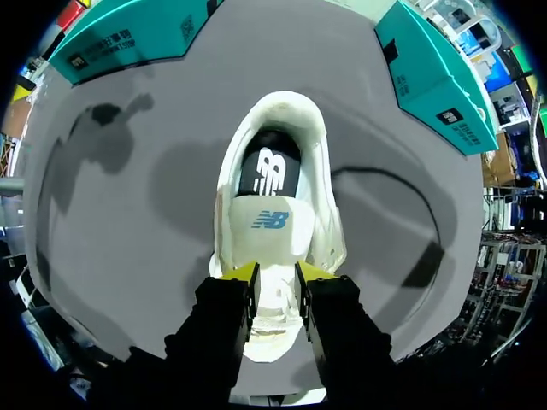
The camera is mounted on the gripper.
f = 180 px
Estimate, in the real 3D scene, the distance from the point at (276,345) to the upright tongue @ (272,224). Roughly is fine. roughly 5 in
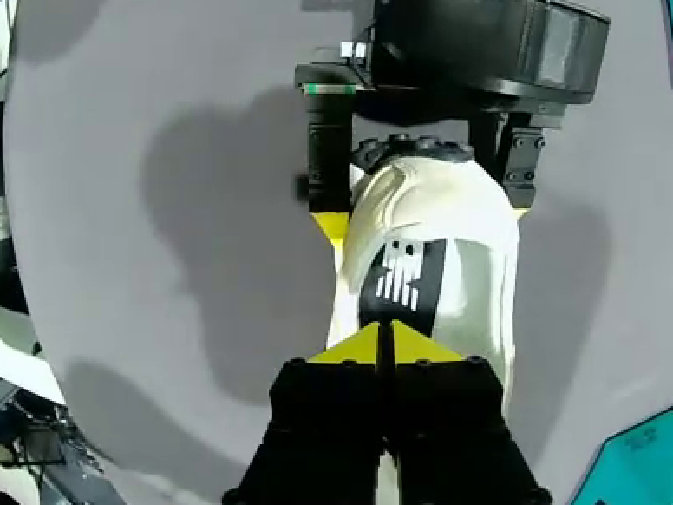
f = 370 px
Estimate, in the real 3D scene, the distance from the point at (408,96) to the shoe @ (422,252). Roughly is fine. roughly 4 in
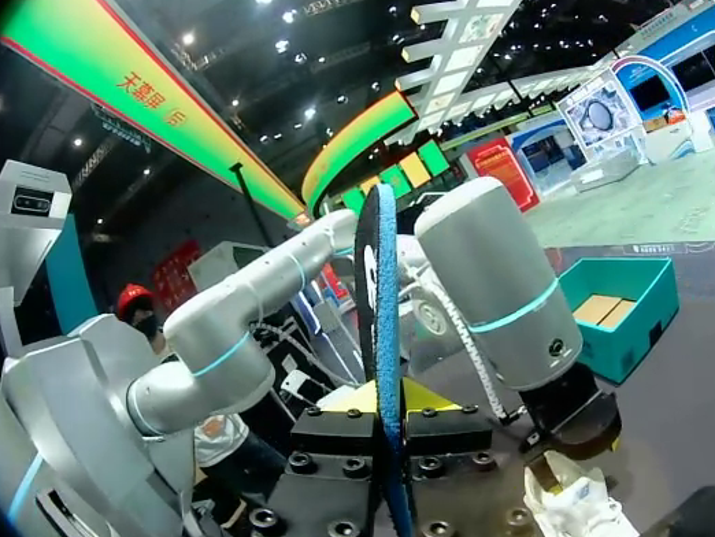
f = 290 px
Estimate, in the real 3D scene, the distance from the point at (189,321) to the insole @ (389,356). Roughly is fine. roughly 15 in
